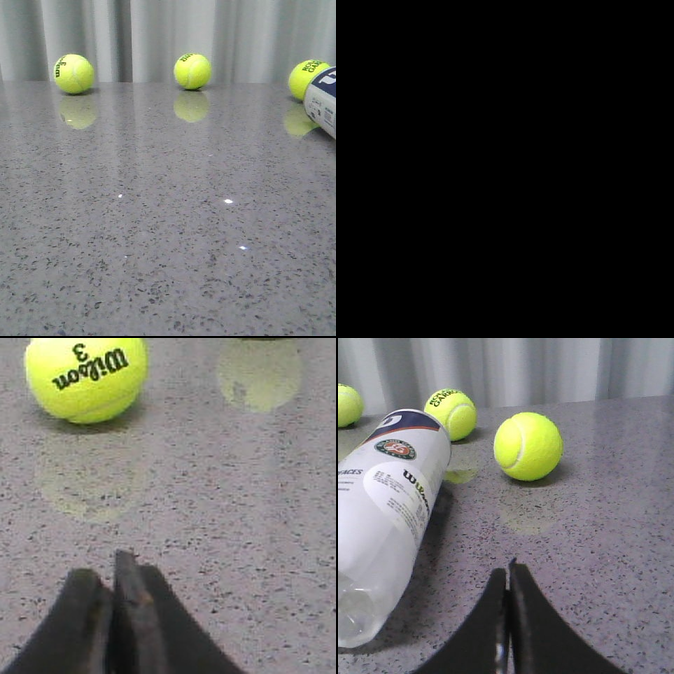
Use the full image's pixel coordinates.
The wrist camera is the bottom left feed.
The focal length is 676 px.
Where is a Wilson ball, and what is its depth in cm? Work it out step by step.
Pixel: (85, 362)
Opposite edges: (28, 345), (143, 380)
Span in the image = √((143 - 28)² + (380 - 345)²) = 120 px
Actual span ≈ 6.6 cm
Distance from the camera = focal length × actual span / span in the image = 676 × 6.6 / 120 = 37.2 cm
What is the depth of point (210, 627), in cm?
22.8
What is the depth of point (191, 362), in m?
0.489
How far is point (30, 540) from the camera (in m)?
0.282
